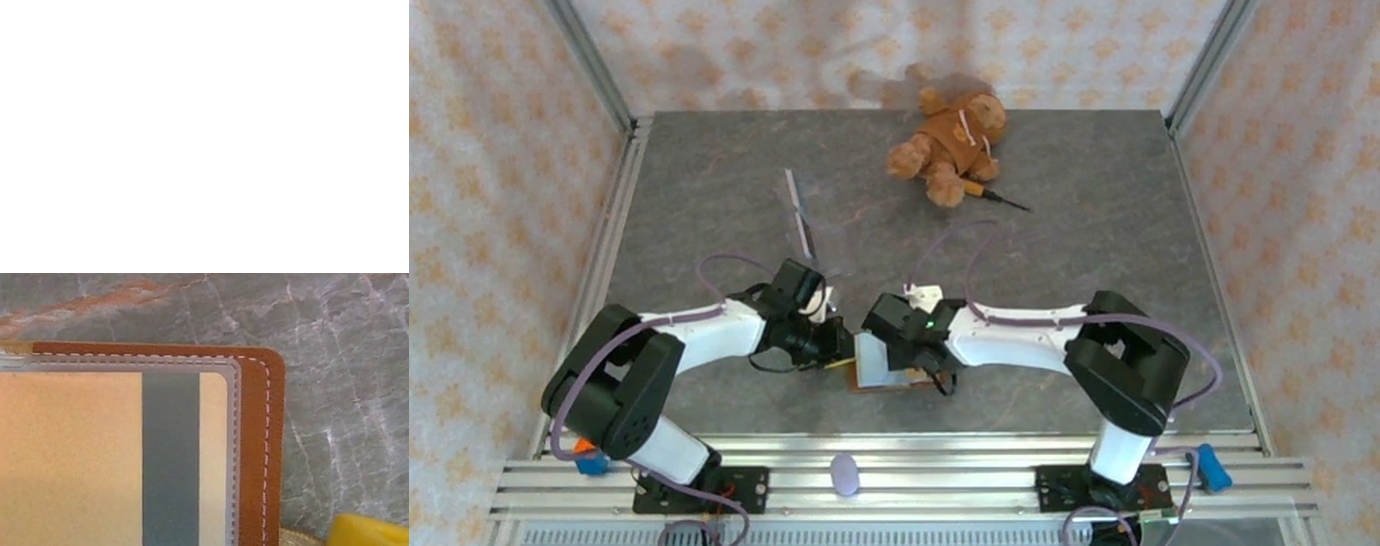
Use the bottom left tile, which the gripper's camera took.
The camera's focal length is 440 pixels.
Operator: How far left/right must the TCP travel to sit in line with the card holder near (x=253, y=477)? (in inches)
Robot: That's 0.9 in to the right.
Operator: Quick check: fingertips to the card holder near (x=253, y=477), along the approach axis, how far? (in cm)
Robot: Roughly 0.9 cm ahead of the tips.
